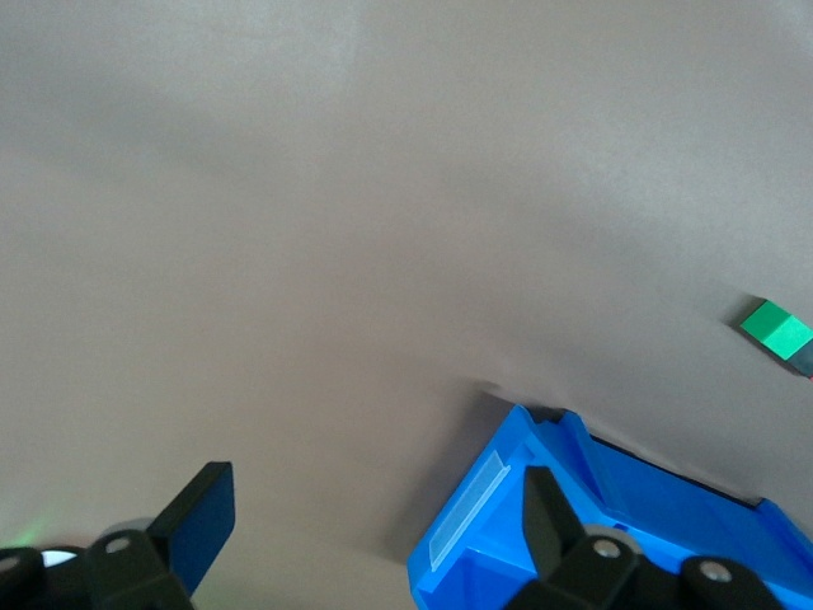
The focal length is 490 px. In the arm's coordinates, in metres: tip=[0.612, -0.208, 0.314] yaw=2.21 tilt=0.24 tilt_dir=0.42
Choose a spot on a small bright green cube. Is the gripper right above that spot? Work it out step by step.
Small bright green cube: at (783, 333)
Where the gripper would land: (415, 270)
Gap right in the picture ≈ 0.334 m
Gap up in the picture ≈ -0.054 m
Picture right, in the arm's axes = (cos(yaw), sin(yaw)) = (cos(2.21), sin(2.21)) = (-0.597, 0.803)
Picture up, in the arm's axes = (-sin(yaw), cos(yaw)) = (-0.803, -0.597)
Move = gap right · picture right + gap up · picture up = 0.334 · (-0.597, 0.803) + (-0.054) · (-0.803, -0.597) = (-0.156, 0.300) m
Target = tip + move = (0.612, -0.208) + (-0.156, 0.300) = (0.456, 0.092) m
Length of the move = √((-0.156)² + 0.300²) = 0.338 m
Lined up (within 0.02 m)? 0.338 ≥ 0.02, so no
